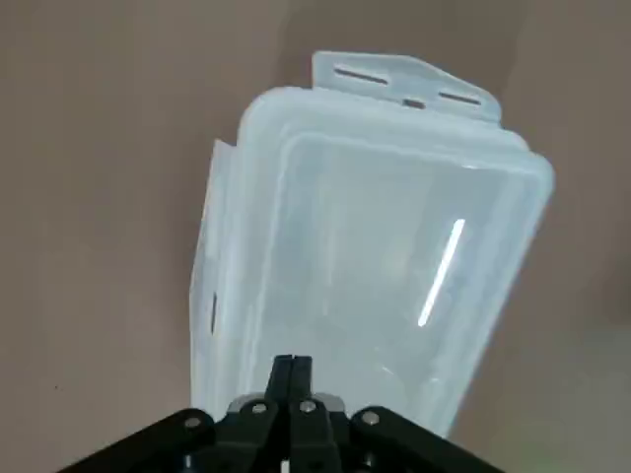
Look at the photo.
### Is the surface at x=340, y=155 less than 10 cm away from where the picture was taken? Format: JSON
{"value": false}

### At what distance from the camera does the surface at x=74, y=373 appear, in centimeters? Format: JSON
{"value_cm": 37.7}

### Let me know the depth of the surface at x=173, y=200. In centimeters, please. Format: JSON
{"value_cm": 31.2}

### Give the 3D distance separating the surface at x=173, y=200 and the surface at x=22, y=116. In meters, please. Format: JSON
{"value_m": 0.123}

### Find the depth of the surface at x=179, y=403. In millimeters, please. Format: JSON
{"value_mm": 394}

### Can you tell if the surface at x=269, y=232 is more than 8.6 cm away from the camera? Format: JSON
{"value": true}

